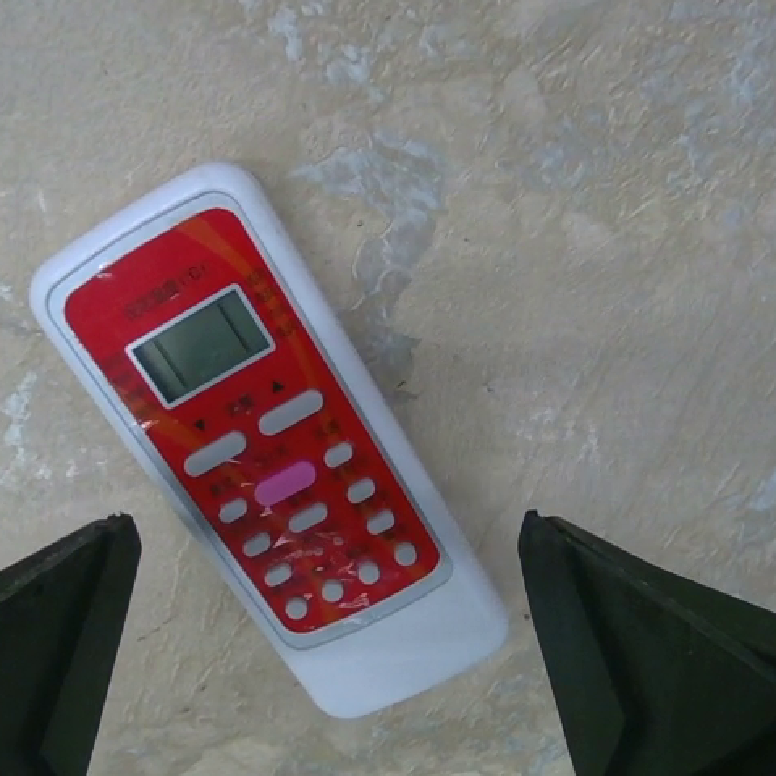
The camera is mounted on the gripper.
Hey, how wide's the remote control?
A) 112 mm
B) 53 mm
B

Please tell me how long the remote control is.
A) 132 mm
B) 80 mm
A

